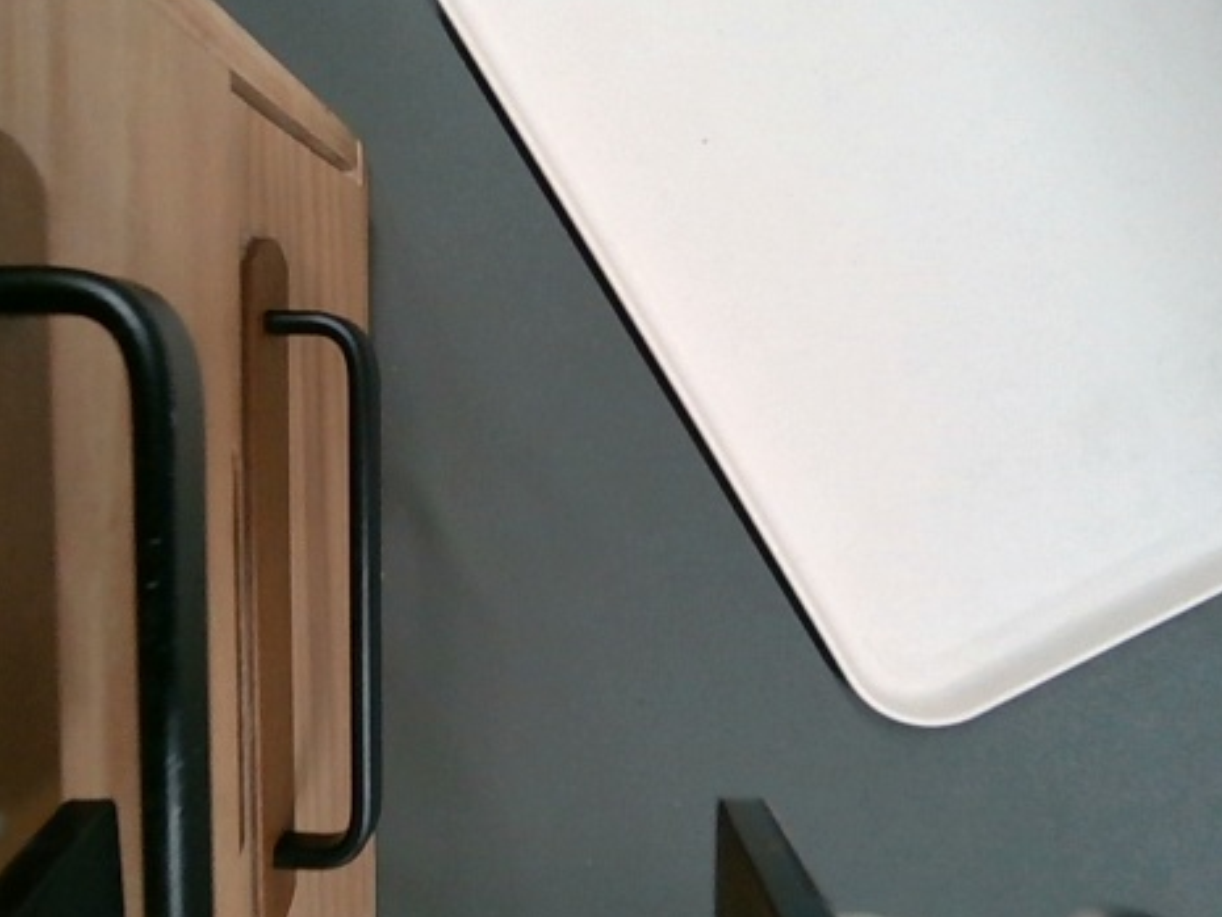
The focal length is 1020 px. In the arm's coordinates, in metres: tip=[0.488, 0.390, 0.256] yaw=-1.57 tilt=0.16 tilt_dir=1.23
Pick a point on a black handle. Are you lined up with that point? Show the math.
Black handle: pixel (295, 849)
Going straight down, the gripper lands at: (548, 549)
Error right in the picture ≈ -0.067 m
Error up in the picture ≈ -0.073 m
Picture right, in the arm's axes = (cos(yaw), sin(yaw)) = (cos(-1.57), sin(-1.57)) = (0.001, -1.000)
Picture up, in the arm's axes = (-sin(yaw), cos(yaw)) = (1.000, 0.001)
Move = error right × picture right + error up × picture up = -0.067 × (0.001, -1.000) + (-0.073) × (1.000, 0.001) = (-0.073, 0.067) m
Goal = tip + move = (0.488, 0.390) + (-0.073, 0.067) = (0.415, 0.457) m
Length of the move = √((-0.073)² + 0.067²) = 0.099 m
Lined up (within 0.02 m)? 0.099 ≥ 0.02, so no
